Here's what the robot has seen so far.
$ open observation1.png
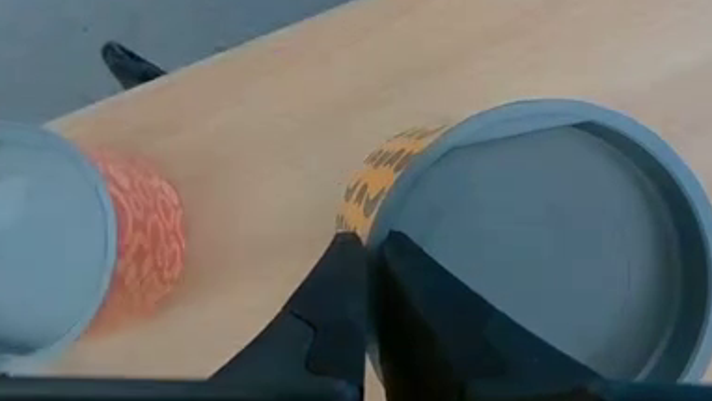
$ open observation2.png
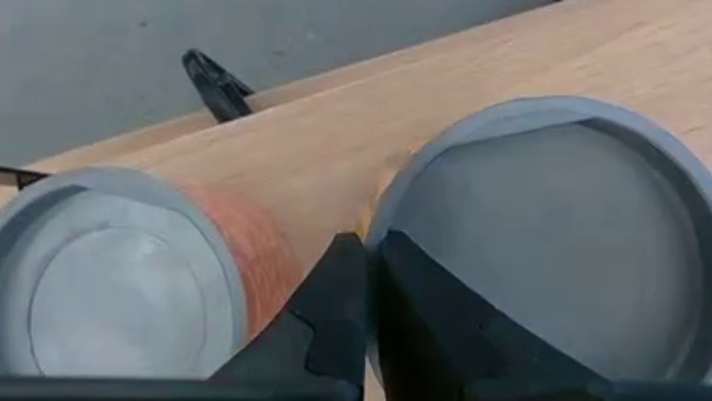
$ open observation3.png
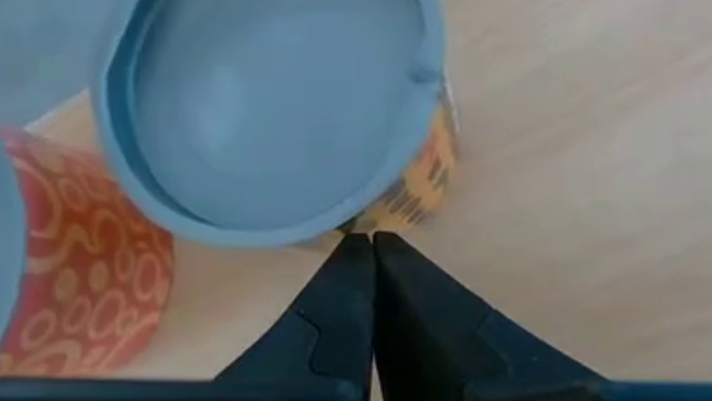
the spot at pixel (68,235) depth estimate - 12.0 centimetres.
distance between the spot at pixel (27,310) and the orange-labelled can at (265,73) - 6.3 centimetres.
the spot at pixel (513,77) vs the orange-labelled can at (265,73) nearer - The orange-labelled can at (265,73).
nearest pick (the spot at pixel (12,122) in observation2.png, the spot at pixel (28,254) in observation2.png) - The spot at pixel (28,254) in observation2.png.
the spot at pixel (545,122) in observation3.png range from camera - 14.6 centimetres.
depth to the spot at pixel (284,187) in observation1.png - 20.4 centimetres.
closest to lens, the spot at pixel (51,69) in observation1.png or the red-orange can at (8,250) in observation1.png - The red-orange can at (8,250) in observation1.png.
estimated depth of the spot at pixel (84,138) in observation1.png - 20.8 centimetres.
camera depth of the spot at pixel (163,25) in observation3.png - 10.9 centimetres.
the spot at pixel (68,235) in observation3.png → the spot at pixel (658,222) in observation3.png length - 12.7 centimetres.
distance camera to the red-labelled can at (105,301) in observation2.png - 12.0 centimetres.
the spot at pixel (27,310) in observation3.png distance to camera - 10.9 centimetres.
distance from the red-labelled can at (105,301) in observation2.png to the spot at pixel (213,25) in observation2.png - 120.5 centimetres.
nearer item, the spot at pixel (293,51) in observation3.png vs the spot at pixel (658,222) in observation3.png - The spot at pixel (293,51) in observation3.png.
